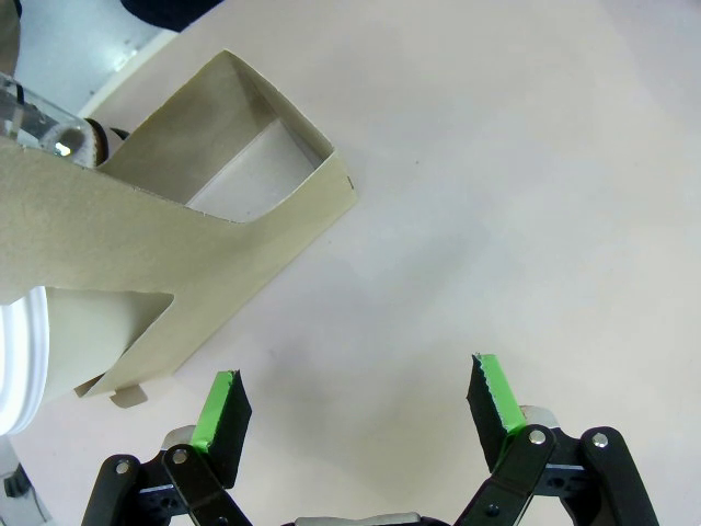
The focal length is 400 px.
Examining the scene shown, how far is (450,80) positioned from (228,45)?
175 mm

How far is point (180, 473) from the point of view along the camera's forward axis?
0.267 feet

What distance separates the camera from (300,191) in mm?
174

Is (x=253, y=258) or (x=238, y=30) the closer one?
(x=253, y=258)

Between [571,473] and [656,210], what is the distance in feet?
0.739

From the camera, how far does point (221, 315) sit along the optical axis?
9.16 inches

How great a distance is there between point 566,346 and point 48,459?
1.487ft

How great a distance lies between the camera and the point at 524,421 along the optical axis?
0.311 feet

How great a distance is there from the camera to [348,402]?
0.238 metres

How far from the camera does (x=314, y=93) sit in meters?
0.257

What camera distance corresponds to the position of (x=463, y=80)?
9.52 inches

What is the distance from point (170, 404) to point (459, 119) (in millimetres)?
281

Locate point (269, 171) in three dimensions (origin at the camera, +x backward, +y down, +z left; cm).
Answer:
(-25.6, -6.5, 5.4)

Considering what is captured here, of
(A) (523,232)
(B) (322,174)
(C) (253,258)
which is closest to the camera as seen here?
(B) (322,174)

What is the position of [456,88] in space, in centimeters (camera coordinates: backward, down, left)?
(-24.2, -12.2, -7.1)

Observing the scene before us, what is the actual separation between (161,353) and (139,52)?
160.6 cm

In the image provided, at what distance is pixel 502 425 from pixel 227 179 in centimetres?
23.1

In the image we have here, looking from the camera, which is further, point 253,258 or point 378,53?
point 378,53

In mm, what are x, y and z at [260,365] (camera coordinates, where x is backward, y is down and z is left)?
(-248, 63, 58)

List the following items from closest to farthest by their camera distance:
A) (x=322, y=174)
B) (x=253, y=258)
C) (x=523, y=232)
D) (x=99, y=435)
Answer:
(x=322, y=174), (x=253, y=258), (x=523, y=232), (x=99, y=435)

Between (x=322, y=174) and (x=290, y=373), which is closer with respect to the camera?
(x=322, y=174)

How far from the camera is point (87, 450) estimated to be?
26.5 cm

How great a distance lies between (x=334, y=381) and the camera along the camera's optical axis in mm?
240
